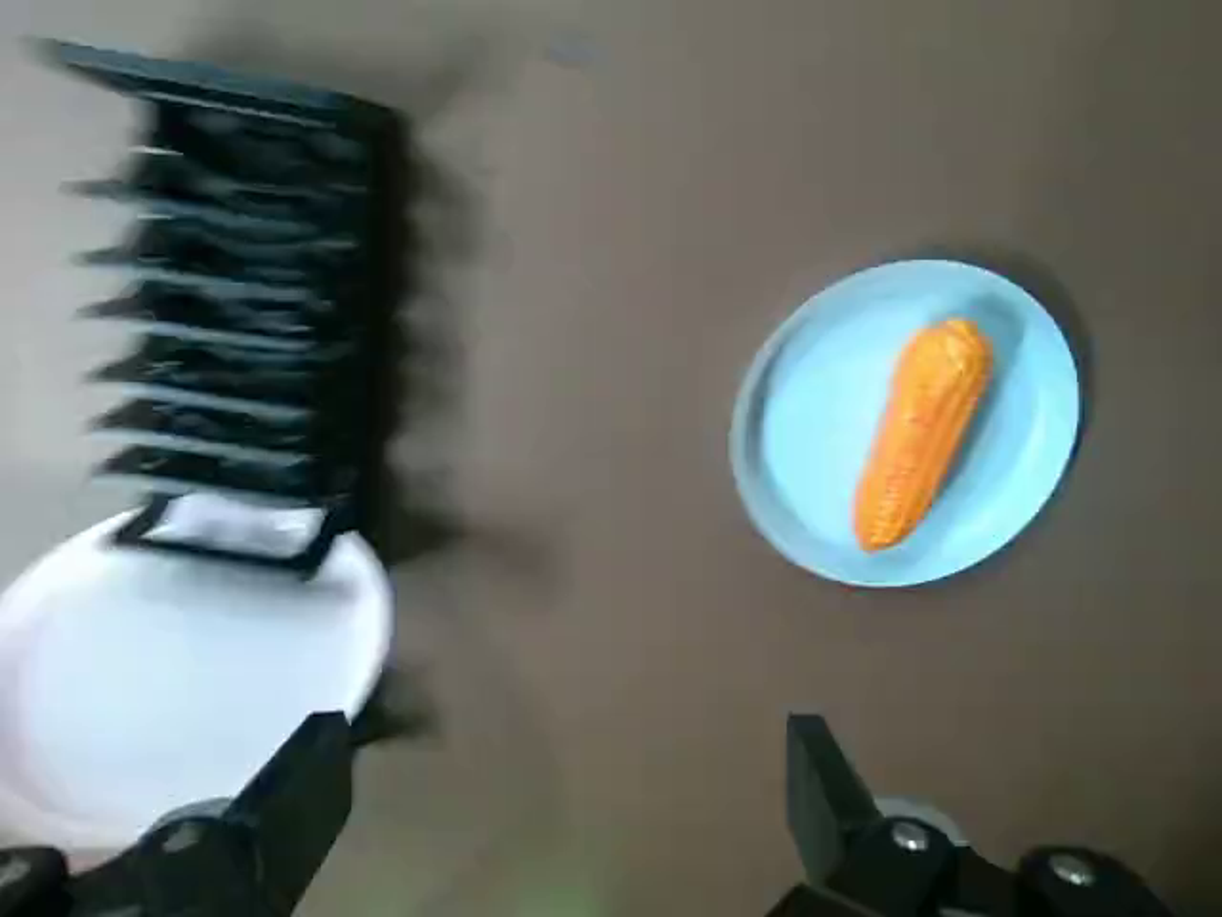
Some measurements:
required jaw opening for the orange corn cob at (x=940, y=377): 4 centimeters
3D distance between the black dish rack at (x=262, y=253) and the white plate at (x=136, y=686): 22 centimeters
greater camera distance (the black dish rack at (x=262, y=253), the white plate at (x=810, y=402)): The white plate
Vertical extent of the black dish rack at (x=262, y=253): 7 centimeters
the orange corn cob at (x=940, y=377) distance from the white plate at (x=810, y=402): 7 centimeters
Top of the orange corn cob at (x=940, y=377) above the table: 5 centimeters
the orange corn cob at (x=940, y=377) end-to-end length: 13 centimeters
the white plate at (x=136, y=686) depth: 37 centimeters
